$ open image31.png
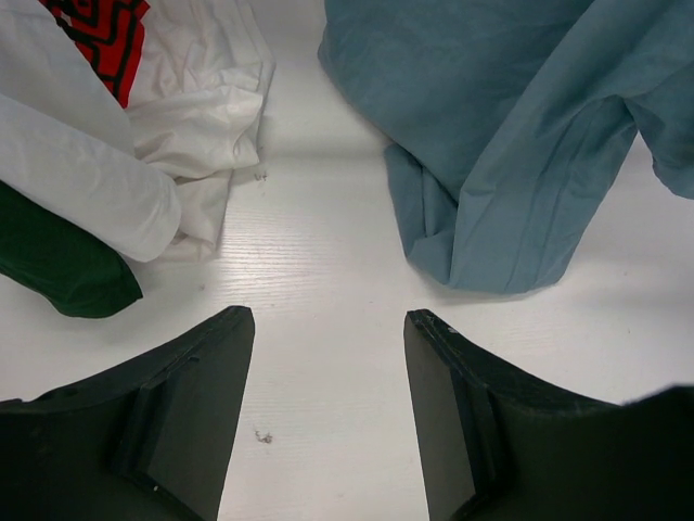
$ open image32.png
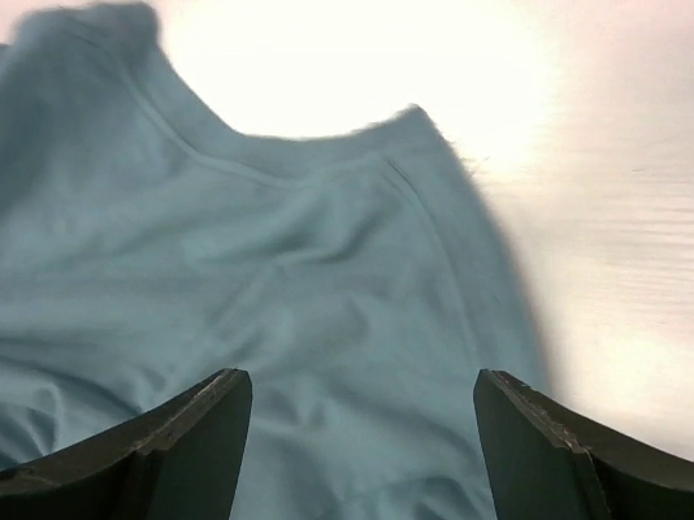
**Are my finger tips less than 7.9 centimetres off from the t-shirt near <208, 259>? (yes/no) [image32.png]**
no

